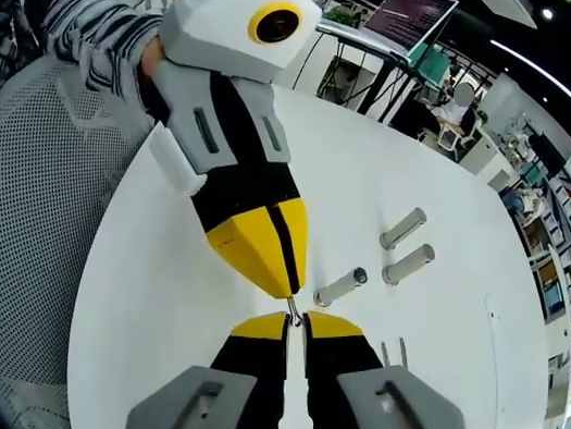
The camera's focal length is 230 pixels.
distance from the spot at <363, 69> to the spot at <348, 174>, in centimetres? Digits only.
193.0

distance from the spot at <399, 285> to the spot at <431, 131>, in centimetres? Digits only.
226.2

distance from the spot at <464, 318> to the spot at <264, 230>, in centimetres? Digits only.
34.8

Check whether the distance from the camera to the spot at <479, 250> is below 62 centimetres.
yes

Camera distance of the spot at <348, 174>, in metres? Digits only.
0.324

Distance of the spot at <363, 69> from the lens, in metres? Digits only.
1.676

